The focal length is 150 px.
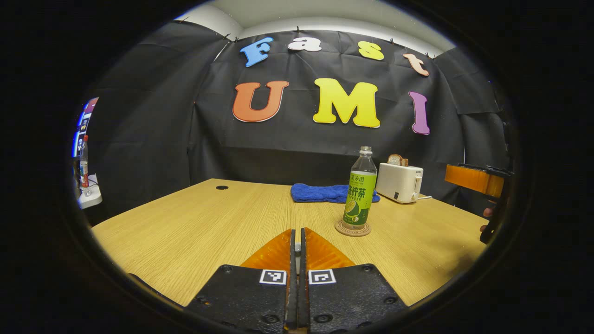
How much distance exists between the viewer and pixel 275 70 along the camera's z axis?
26.63 inches

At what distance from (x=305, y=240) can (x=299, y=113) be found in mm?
657

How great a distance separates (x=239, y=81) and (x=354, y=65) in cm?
69.8

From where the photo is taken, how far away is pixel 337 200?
1.554ft

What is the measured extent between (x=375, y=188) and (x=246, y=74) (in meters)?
1.023

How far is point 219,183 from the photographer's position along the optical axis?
601mm

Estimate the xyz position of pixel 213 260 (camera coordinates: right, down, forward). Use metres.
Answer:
(-0.122, 0.153, 0.148)

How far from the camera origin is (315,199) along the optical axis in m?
0.470

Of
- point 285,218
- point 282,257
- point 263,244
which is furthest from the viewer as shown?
point 285,218

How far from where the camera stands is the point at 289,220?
0.329 m

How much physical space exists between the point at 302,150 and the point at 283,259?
59.3 centimetres

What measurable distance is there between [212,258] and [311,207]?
32.2 cm

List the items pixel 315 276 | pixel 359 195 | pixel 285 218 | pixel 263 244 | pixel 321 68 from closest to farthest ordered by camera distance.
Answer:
pixel 315 276
pixel 263 244
pixel 359 195
pixel 285 218
pixel 321 68

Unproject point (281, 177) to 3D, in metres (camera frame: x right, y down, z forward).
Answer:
(-0.072, 0.049, 0.682)

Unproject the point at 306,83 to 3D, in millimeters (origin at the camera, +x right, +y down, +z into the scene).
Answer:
(51, -509, 652)

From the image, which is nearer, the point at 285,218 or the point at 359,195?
the point at 359,195

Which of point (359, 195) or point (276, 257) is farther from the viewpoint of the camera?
point (359, 195)

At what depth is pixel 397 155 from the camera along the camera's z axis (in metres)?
0.514

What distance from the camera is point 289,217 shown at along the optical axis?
348 mm

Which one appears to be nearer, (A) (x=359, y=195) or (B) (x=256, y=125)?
(A) (x=359, y=195)

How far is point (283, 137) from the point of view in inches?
26.28

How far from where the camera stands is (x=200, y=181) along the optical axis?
0.725 meters

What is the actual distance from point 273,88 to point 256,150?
1.309ft
